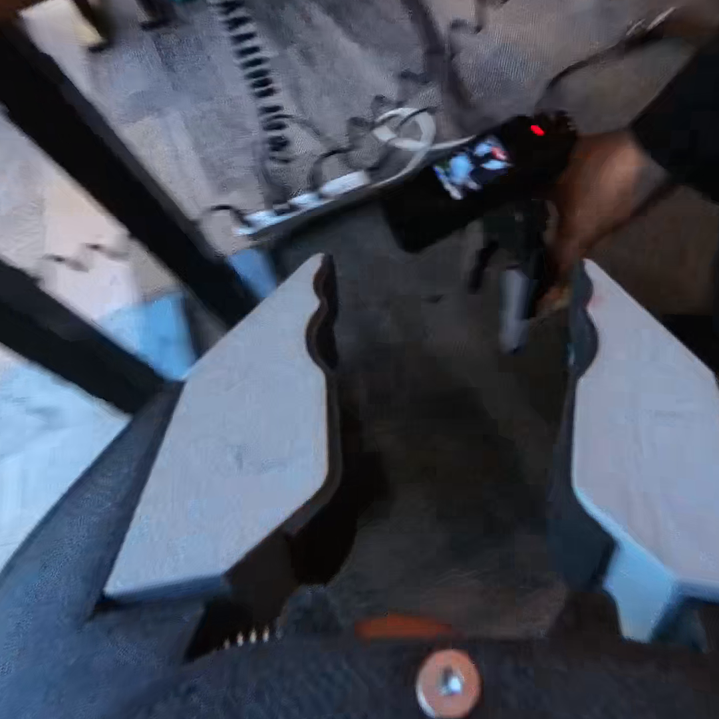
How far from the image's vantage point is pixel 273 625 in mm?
74

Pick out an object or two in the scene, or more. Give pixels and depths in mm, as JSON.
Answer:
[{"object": "white power strip", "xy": [314, 190], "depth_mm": 1033}]

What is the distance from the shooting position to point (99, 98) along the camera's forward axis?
167.6 centimetres

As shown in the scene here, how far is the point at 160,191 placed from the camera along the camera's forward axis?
628 millimetres

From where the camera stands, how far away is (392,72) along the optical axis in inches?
50.13

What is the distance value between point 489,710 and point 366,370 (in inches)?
31.72

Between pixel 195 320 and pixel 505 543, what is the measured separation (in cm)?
68.4

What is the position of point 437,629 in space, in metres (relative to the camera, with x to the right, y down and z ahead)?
(0.094, 0.289, 0.607)

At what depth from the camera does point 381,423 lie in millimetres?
801

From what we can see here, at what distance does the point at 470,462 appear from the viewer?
0.721 m

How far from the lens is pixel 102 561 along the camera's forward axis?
7.3 centimetres

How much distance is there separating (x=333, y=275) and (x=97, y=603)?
79 mm

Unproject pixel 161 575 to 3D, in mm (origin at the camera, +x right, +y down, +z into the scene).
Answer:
(-22, 24, 71)

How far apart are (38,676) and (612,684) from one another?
5.6 centimetres

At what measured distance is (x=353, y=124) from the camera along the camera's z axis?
121.3cm
